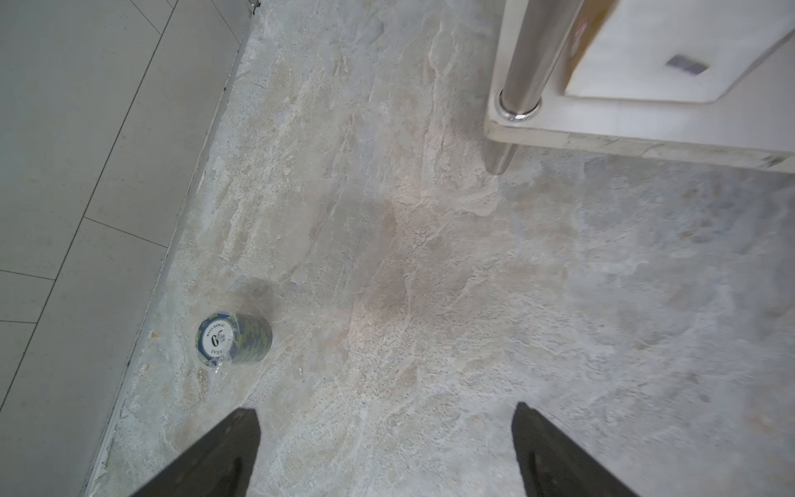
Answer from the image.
Question: How far does the TCP still need to travel forward to reach the level of the small taped roll (meters)? A rough figure will do. Return JSON.
Answer: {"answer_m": 0.10}

Question: Which side of the fingers is the small taped roll on, and how far over (meters)? A rough figure will do. Return JSON. Count right as positive.
Answer: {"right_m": -0.11}

